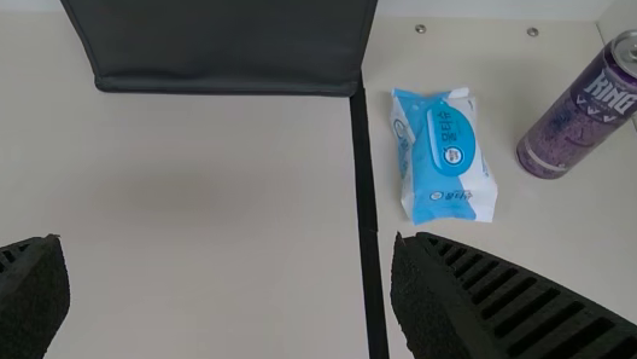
Give your best guess for how wide the blue-and-white wipes pack at (449, 181) is. Roughly is fine.

That'd be about 7cm.

Sanity check: how long is the blue-and-white wipes pack at (449, 181) really? Roughly is fine.

13cm.

For my depth test, please say which of the blue-and-white wipes pack at (449, 181) and the black strip at (361, 135) is the farther object.

That's the black strip.

Tell me how far into the scene the purple drink can at (609, 91) sits, measured from the camera. Roughly is fine.

The camera is 38cm from the purple drink can at (609, 91).

